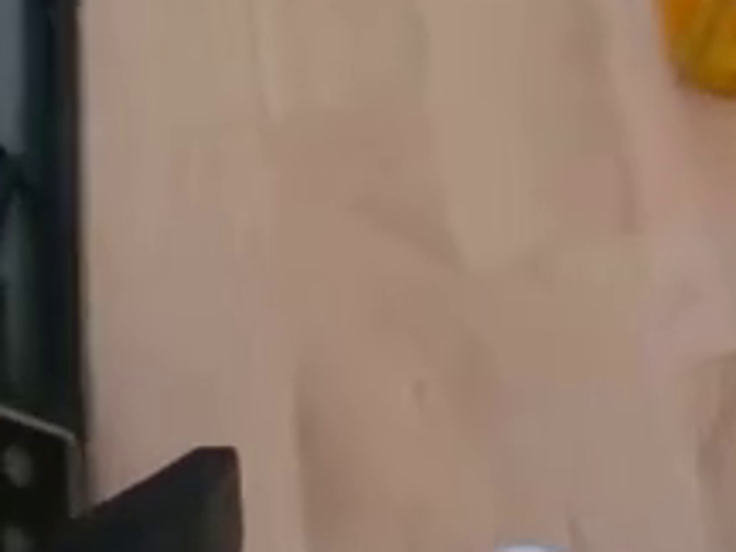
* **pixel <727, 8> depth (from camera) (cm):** 23.2
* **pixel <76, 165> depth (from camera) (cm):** 32.4
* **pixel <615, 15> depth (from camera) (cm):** 28.5
